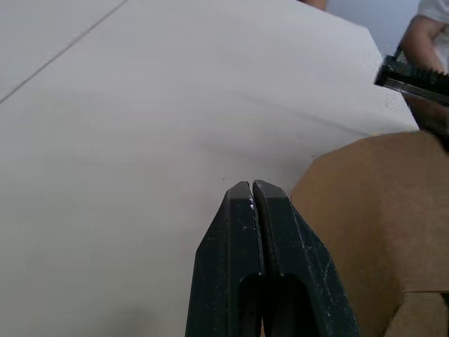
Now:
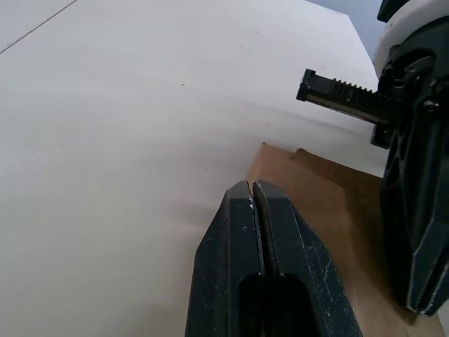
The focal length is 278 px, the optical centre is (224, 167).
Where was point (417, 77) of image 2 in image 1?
out of view
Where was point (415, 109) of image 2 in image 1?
moved
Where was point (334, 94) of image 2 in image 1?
moved
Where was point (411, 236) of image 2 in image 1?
out of view
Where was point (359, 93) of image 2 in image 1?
moved
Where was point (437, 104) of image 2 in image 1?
out of view
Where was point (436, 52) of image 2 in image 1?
out of view
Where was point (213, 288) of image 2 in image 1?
on the gripper
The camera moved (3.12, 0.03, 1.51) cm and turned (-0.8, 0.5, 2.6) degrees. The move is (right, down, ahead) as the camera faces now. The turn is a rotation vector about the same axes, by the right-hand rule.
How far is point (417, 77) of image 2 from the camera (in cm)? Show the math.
In image 1: out of view, so can't triangulate
Depth by eye ≈ 10.9 cm
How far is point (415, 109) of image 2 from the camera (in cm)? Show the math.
In image 1: it moved, so can't triangulate
Depth by eye ≈ 10.3 cm
